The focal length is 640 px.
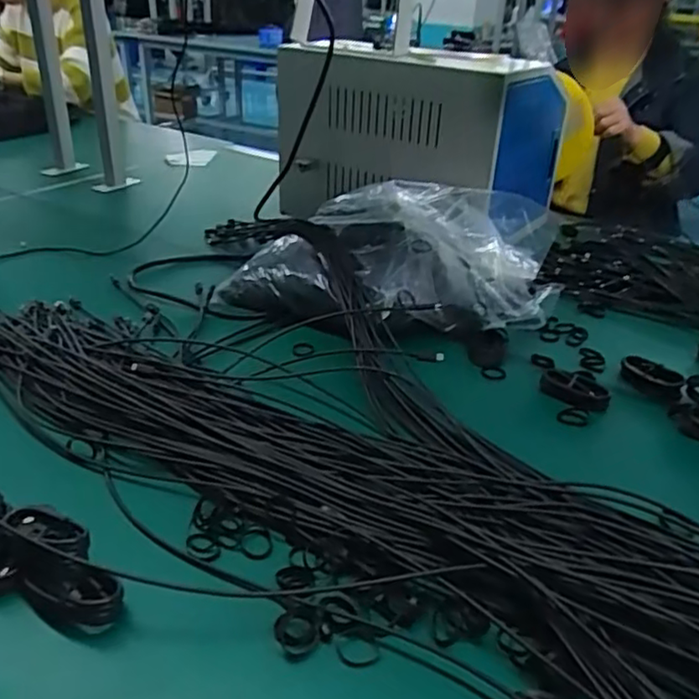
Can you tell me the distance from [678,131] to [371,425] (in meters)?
0.955

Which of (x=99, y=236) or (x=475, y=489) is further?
(x=99, y=236)

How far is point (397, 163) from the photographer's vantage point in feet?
3.203

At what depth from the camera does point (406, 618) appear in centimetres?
44.7

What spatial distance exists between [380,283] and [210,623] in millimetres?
427

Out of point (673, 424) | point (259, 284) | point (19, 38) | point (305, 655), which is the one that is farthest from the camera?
point (19, 38)

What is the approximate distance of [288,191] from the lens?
1.084m

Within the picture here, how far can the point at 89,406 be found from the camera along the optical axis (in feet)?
2.014

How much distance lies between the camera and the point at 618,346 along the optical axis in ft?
2.648

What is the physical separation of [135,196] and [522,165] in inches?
30.81

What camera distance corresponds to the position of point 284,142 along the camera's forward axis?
1290 millimetres

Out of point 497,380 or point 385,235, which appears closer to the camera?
point 497,380

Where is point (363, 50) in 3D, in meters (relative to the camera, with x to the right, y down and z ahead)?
(0.021, -0.452, 0.971)

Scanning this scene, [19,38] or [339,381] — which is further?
[19,38]

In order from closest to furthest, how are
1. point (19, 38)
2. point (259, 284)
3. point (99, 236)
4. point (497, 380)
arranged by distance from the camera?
point (497, 380) < point (259, 284) < point (99, 236) < point (19, 38)

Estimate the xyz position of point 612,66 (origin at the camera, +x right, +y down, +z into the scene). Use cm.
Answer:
(53.9, -58.0, 131.7)

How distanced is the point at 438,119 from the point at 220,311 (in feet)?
1.359

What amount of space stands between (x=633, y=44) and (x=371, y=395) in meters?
1.052

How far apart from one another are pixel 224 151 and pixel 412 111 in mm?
696

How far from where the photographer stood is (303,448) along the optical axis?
0.576 metres

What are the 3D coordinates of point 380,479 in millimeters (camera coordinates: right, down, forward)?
(26, 110, 543)

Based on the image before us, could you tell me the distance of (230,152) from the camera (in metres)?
1.502

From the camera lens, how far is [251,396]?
2.058 feet
